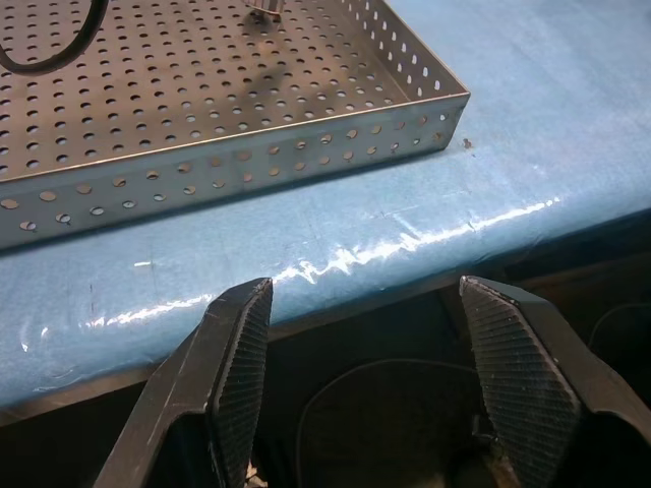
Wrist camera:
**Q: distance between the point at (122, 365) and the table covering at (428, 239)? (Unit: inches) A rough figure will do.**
7 inches.

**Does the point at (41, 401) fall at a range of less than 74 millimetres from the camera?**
Nope.

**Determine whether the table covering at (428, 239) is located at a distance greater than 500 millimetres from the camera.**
Nope.

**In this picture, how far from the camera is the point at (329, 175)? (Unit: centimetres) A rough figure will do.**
25 centimetres.

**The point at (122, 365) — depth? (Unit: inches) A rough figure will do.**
7 inches.

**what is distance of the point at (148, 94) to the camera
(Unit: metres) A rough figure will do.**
0.27 metres.

